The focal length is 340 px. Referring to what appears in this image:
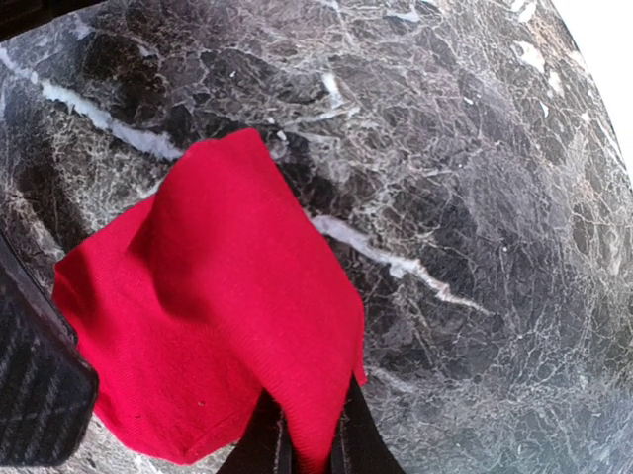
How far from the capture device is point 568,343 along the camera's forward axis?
10.2 cm

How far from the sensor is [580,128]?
0.100 m

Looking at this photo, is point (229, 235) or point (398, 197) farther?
point (398, 197)

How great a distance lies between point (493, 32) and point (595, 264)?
10.0cm

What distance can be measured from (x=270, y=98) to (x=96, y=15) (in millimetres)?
78

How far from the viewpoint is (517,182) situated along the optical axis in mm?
99

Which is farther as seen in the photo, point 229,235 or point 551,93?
point 551,93

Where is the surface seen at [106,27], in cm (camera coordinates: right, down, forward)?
(-7.1, -7.5, 9.0)

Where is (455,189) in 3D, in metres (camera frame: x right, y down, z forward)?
(0.046, -0.015, 0.098)

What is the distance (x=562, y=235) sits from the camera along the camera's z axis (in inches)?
3.96

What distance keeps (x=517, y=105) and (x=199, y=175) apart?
108mm

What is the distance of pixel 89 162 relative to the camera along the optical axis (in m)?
0.092

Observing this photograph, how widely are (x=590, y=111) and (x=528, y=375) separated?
0.364 ft

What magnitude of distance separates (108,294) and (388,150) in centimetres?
9.3

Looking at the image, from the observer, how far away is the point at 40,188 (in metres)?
0.091

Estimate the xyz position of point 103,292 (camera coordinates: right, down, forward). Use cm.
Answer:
(-6.0, 1.6, 8.7)

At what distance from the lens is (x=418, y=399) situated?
9.9cm

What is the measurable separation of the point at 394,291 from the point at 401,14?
9.3 centimetres

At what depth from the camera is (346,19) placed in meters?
0.094

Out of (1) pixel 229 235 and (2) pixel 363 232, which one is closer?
(1) pixel 229 235

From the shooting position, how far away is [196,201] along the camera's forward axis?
0.072m
